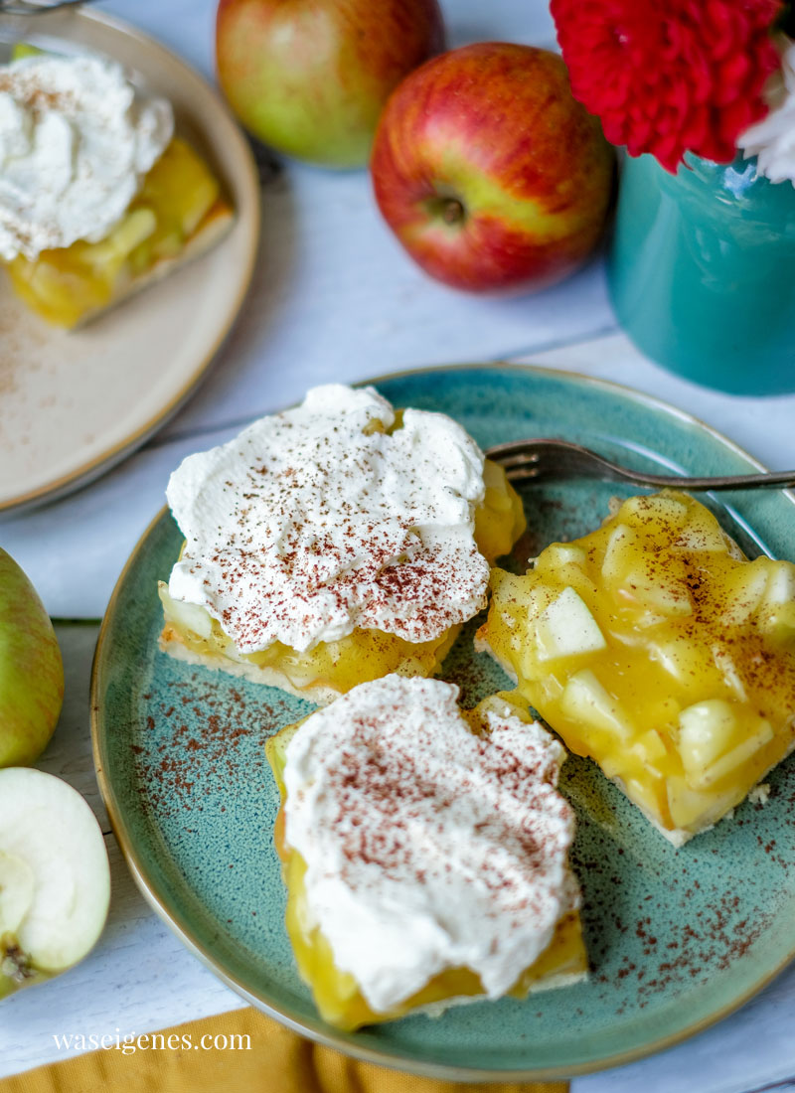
Question: Depth-wise, how much farther is the red apple at pixel (x=493, y=170) than the whipped cream topping at pixel (x=428, y=837)? (in centimeters) Digits only.
Answer: 6.5

Question: Which object lies further away from the lens, pixel (x=467, y=939) or pixel (x=477, y=528)?
Answer: pixel (x=477, y=528)

Question: Taking 15 centimeters as the threshold, is the diced apple piece at pixel (x=705, y=735) beyond it from the camera?
Answer: yep

Question: I need the actual distance from the whipped cream topping at pixel (x=428, y=837) to the red apple at pixel (x=493, y=170), not the on-screen one. (in centimeters) Digits only.
Answer: 19.0

